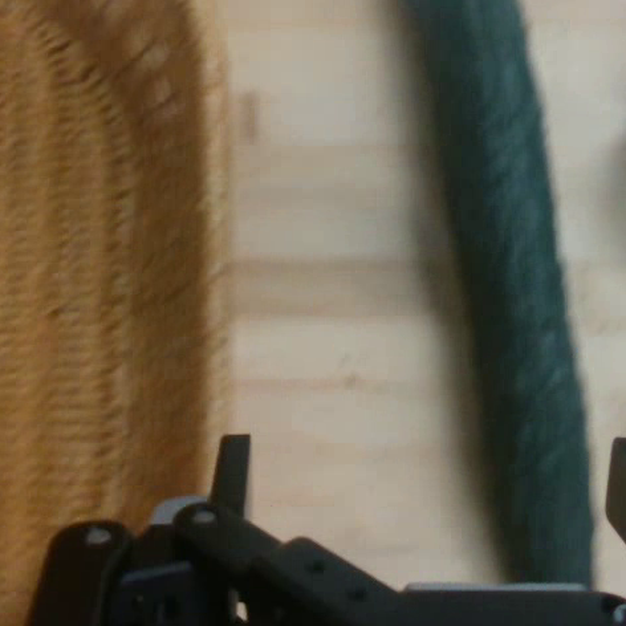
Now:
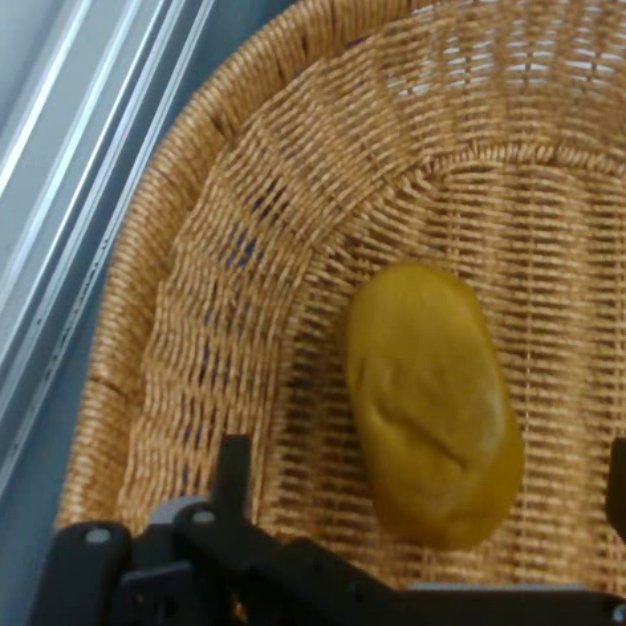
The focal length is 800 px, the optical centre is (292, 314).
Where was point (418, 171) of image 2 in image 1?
out of view
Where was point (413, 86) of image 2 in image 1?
out of view
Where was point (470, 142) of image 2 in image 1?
out of view
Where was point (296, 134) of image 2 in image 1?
out of view
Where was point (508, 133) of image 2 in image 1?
out of view
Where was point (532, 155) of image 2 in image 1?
out of view
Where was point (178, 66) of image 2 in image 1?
out of view
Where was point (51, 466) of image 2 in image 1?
out of view
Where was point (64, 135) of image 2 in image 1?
out of view
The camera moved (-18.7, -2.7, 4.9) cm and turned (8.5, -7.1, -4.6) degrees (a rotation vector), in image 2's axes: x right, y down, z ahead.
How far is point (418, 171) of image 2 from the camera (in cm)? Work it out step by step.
Match in image 1: out of view, so can't triangulate
Estimated depth ≈ 31.4 cm
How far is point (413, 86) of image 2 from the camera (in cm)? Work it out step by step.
Match in image 1: out of view, so can't triangulate
Estimated depth ≈ 30.5 cm
